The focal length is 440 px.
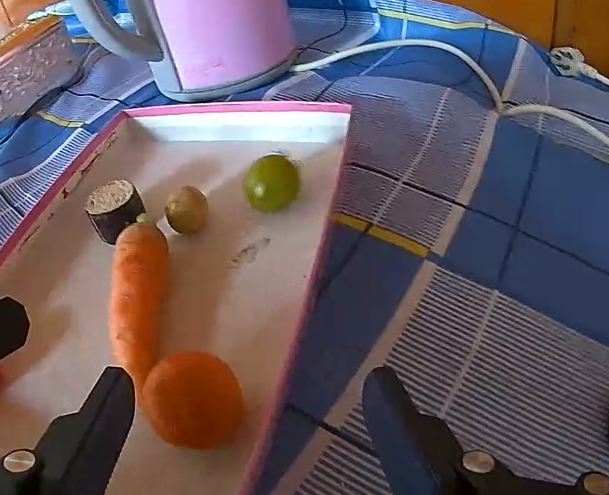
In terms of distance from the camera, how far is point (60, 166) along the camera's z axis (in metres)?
0.338

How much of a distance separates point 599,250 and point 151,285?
252mm

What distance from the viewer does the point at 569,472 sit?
0.473 feet

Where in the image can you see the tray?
(293, 314)

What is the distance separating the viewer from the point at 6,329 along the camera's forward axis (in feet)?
0.398

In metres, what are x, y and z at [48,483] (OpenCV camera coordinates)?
(-0.045, 0.044, 0.062)

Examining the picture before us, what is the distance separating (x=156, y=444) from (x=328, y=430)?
0.239 ft

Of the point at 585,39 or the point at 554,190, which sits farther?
the point at 585,39

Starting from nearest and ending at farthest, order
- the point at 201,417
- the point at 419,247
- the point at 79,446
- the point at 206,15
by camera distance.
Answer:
1. the point at 79,446
2. the point at 201,417
3. the point at 419,247
4. the point at 206,15

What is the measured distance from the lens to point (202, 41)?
0.327 meters

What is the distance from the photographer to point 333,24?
1.506 feet

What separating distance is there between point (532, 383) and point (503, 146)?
0.533ft

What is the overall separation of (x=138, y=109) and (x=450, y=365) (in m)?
0.285

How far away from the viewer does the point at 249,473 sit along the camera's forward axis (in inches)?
5.13

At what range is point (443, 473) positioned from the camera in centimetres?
7.3

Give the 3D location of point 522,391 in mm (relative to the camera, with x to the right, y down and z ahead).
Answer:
(99, 63, 174)

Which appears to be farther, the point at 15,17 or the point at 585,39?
the point at 15,17

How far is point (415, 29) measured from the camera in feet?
1.381
